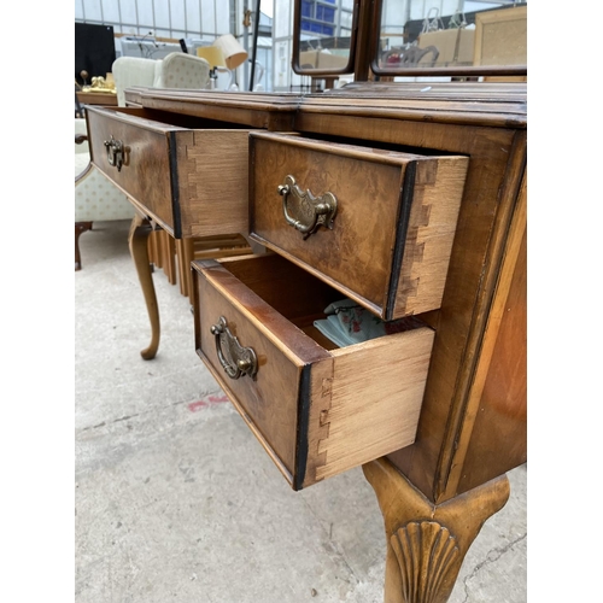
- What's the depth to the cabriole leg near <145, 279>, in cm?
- 164.1 cm.
